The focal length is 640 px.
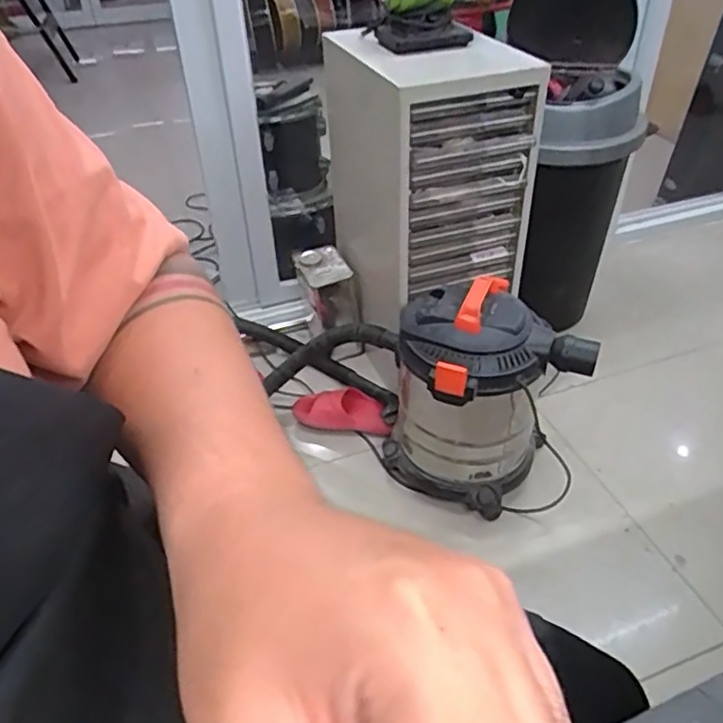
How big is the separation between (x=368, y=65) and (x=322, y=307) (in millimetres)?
584

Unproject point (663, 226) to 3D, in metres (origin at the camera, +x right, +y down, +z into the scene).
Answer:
(0.925, -0.413, 1.953)

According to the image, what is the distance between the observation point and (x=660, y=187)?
2.12 metres

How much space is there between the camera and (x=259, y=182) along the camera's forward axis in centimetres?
151.8

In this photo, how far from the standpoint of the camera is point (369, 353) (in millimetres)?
1597

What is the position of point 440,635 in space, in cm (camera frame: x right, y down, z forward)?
(1.7, 6.0, 14.1)

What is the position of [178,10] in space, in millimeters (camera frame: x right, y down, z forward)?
(-363, -697, 1271)

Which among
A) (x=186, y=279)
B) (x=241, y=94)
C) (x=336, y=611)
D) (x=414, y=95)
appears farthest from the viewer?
(x=241, y=94)

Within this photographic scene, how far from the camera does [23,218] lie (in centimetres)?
26.2

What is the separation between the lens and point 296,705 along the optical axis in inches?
5.85

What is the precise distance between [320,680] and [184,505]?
0.326 feet

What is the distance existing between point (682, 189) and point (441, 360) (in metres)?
1.45

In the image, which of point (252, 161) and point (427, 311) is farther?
point (252, 161)

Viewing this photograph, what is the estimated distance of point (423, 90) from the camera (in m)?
1.04

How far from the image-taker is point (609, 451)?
52.24 inches

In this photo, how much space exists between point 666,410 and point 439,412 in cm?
47.4

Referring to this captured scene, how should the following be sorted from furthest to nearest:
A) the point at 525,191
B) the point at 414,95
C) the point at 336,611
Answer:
the point at 525,191, the point at 414,95, the point at 336,611

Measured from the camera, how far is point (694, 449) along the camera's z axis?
1.27 metres

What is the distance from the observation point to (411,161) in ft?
3.69

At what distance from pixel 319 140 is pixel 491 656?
1.73m

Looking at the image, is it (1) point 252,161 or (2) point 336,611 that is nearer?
(2) point 336,611

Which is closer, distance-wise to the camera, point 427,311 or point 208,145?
point 427,311

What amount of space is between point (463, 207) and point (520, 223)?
0.17 meters
